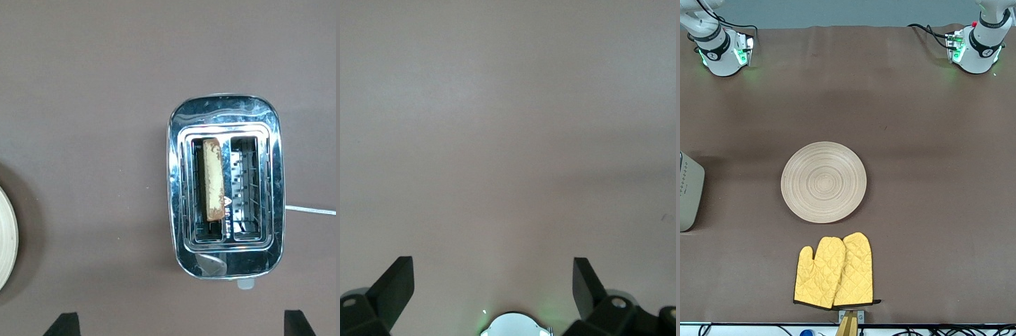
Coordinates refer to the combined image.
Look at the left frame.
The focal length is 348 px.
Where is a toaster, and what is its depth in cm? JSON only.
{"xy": [226, 191], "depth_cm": 46.6}
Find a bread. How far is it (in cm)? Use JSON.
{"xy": [212, 179], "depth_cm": 44.6}
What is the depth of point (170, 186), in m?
0.463
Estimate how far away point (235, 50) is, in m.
0.621
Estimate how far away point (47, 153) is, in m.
0.644
